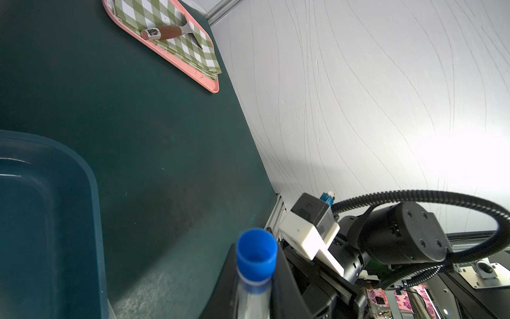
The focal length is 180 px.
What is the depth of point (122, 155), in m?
0.267
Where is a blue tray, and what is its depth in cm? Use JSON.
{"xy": [52, 257], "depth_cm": 17.7}
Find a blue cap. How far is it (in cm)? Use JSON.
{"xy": [259, 237], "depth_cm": 6.8}
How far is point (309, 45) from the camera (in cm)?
59.5
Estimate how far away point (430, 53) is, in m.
0.494
